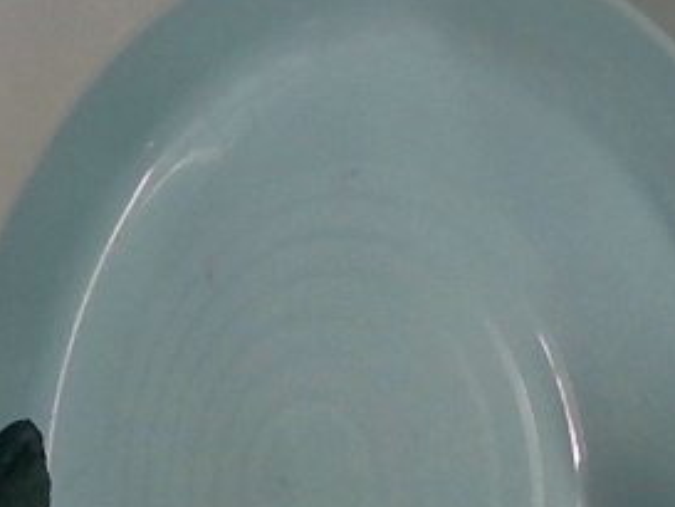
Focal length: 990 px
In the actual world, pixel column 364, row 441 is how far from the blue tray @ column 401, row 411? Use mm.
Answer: 9 mm.
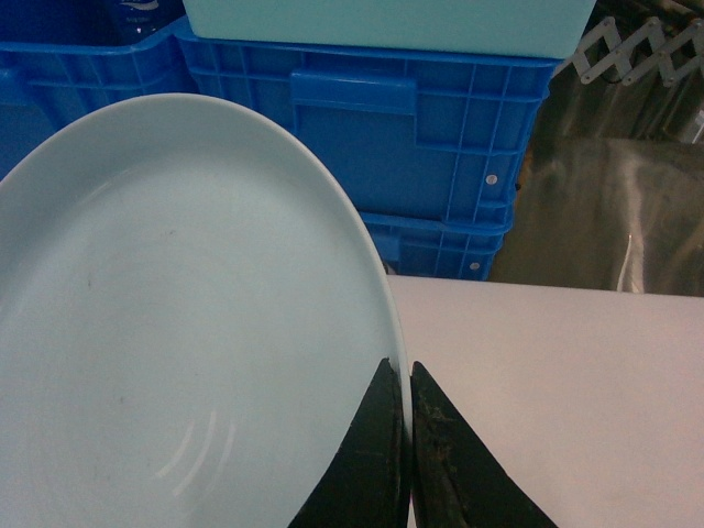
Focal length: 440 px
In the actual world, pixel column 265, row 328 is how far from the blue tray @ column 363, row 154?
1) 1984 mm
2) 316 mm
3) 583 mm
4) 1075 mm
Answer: 2)
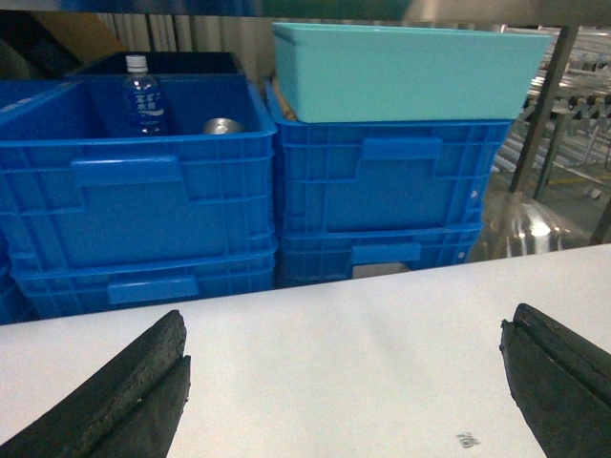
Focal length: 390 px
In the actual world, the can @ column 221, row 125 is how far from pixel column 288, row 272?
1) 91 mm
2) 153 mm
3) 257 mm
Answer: 3)
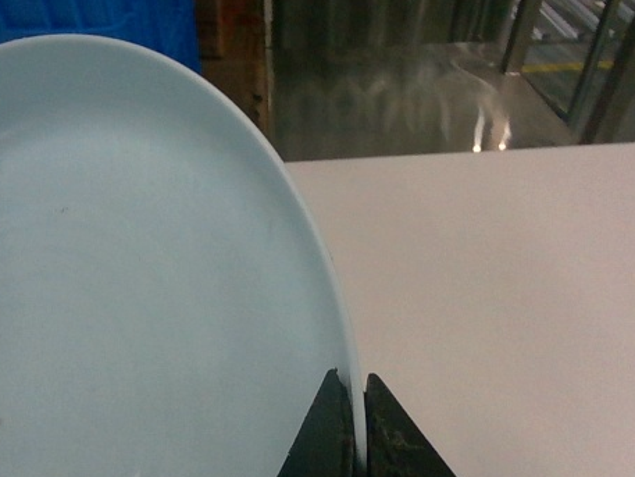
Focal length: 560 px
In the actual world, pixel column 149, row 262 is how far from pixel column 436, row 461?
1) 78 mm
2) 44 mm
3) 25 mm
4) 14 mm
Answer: 1)
